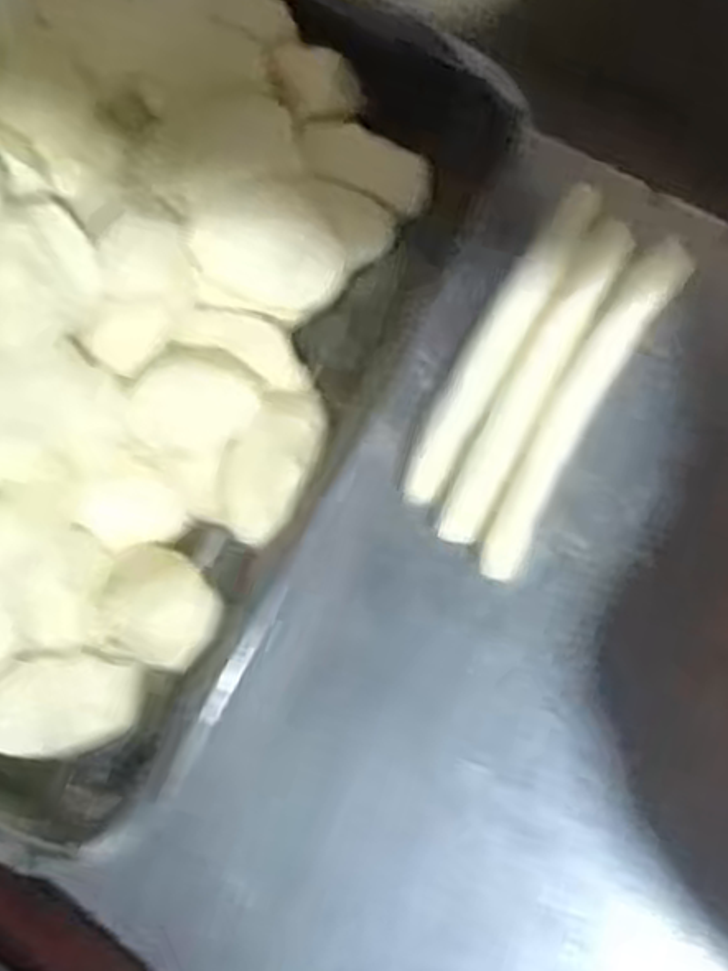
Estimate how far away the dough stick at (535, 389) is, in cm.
54.1
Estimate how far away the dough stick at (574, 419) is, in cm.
54.0
